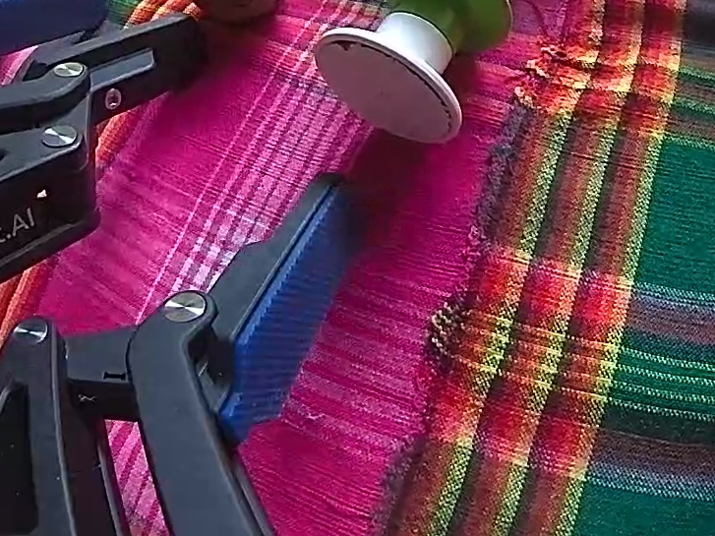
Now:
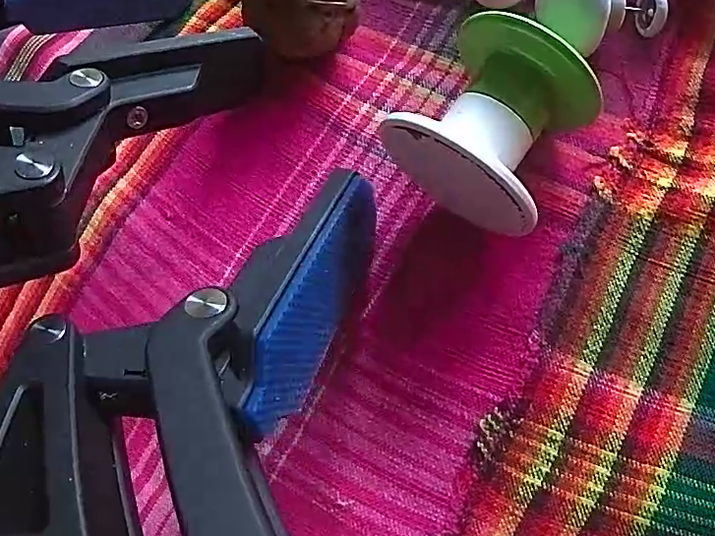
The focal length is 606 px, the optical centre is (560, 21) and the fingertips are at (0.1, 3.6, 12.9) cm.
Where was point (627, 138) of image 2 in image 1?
[541, 52]
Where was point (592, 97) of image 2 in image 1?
[502, 9]
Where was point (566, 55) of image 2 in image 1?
out of view
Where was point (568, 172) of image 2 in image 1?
[490, 86]
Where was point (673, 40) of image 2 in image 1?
out of view
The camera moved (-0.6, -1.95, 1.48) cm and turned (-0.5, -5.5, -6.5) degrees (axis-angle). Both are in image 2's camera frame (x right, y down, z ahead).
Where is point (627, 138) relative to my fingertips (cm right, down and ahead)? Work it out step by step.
Match in image 1: (541, 52)
Lens distortion: small
Corrected for the turn = (541, 52) rotated by (0.5, 5.5, 6.5) degrees = (596, 48)
Disparity in y = 48 - 138 = -90 px
Pixels from centre = 48 - 21 = 27 px
Depth = (focal length · move down - pixels from centre · move ahead) / disparity = (606 · (-1.95) - 27 · 1.48) / (-90) = (-1181.7 - 39.96) / (-90) = -1221.66 / (-90) = 13.6 cm
Right of the camera = (x - centre x) · depth / focal length = (627 - 560) · 13.6 / 606 = 1.5 cm
Down from the camera = (y - centre y) · depth / focal length = (138 - 21) · 13.6 / 606 = 2.6 cm
Offset = (right, down, depth) - fingertips = (1.5, 2.6, 13.6) - (0.1, 3.6, 12.9) = (1.4, -1.0, 0.7) cm
Between the fingers? maybe
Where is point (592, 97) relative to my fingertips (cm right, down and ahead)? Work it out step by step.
Match in image 1: (502, 9)
Lens distortion: small
Corrected for the turn = (502, 9) rotated by (0.5, 5.5, 6.5) degrees = (562, 1)
Disparity in y = 1 - 97 = -96 px
Pixels from centre = 1 - 21 = -20 px
Depth = (focal length · move down - pixels from centre · move ahead) / disparity = (606 · (-1.95) - (-20) · 1.48) / (-96) = (-1181.7 - (-29.6)) / (-96) = -1152.1 / (-96) = 12.0 cm
Right of the camera = (x - centre x) · depth / focal length = (592 - 560) · 12.0 / 606 = 0.6 cm
Down from the camera = (y - centre y) · depth / focal length = (97 - 21) · 12.0 / 606 = 1.5 cm
Offset = (right, down, depth) - fingertips = (0.6, 1.5, 12.0) - (0.1, 3.6, 12.9) = (0.5, -2.1, -0.9) cm
Between the fingers? no
